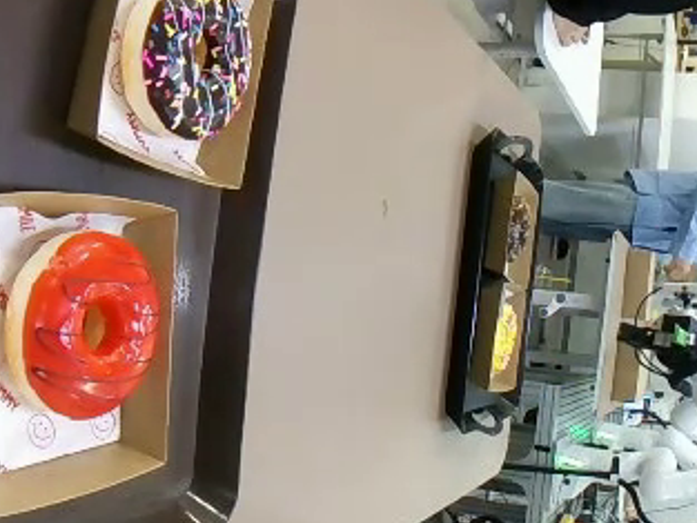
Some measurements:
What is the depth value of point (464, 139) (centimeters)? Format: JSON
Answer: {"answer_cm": 95.6}
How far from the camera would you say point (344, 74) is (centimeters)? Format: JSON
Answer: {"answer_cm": 67.6}
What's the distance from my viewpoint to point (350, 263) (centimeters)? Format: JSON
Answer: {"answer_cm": 72.3}
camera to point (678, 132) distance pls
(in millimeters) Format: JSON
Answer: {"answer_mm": 4647}
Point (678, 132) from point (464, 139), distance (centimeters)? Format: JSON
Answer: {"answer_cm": 419.2}
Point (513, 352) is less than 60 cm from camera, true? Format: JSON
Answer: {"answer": false}
